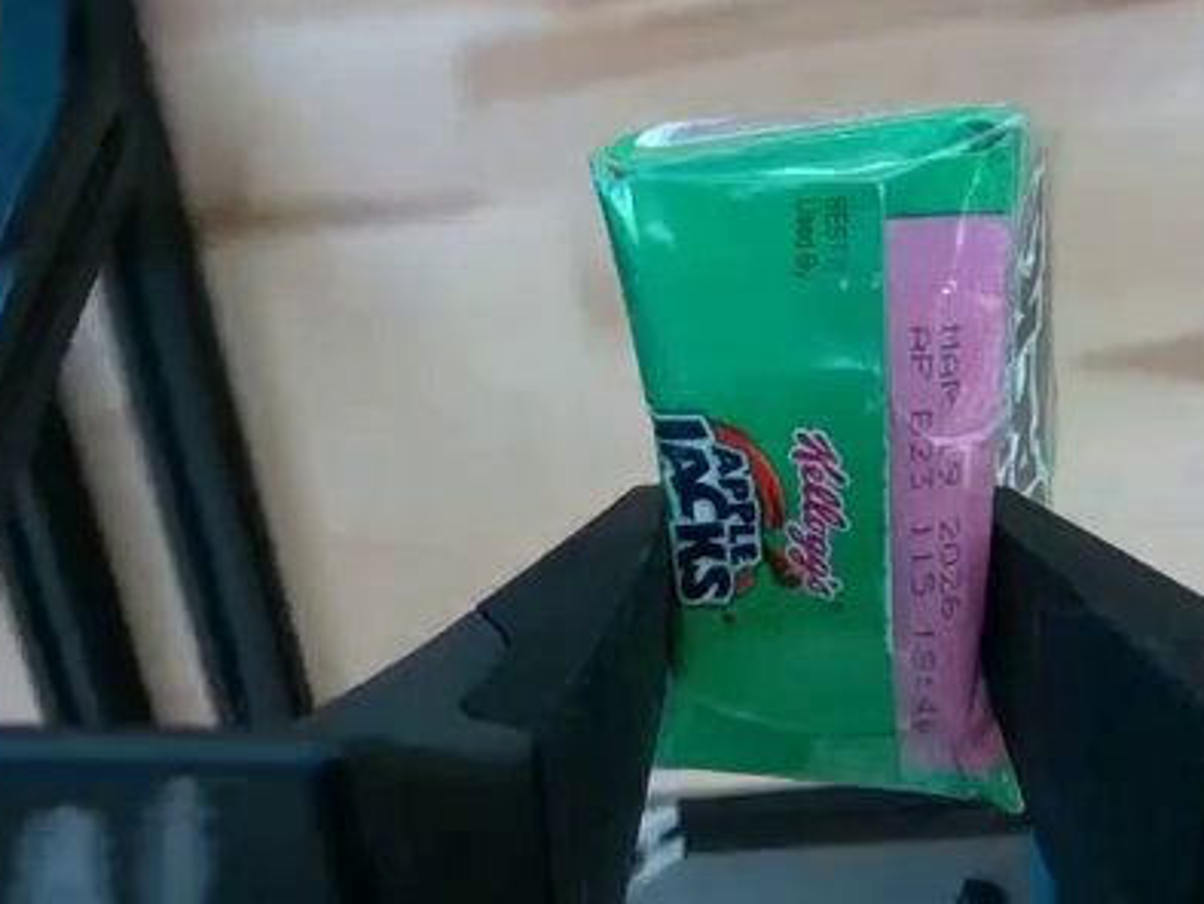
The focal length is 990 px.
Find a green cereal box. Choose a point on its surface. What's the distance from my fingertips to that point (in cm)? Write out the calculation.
Where the fingertips would meet: at (834, 535), depth ≈ 11.0 cm
Green cereal box: at (829, 236), depth ≈ 8.8 cm
Forward = object depth - fingertip depth = 8.8 - 11.0 = -2.2 cm
Right of the fingertips ≈ -0.2 cm
Down from the fingertips ≈ -3.0 cm
Straight-line distance = √(forward² + right² + down²) = √((-2.2)² + (-0.2)² + (-3.0)²) = 3.7 cm
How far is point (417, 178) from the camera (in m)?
0.275
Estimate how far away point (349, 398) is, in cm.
29.2
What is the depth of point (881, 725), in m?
0.099
